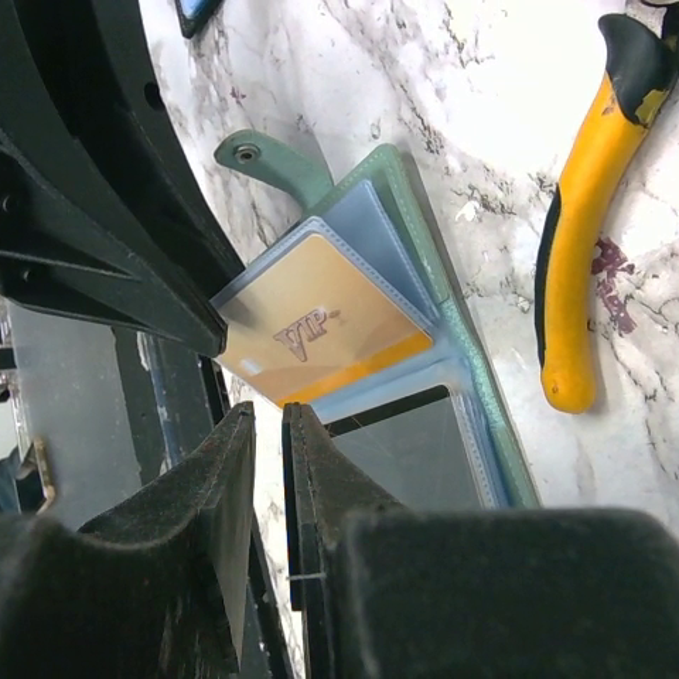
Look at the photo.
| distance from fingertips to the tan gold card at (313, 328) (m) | 0.05 |
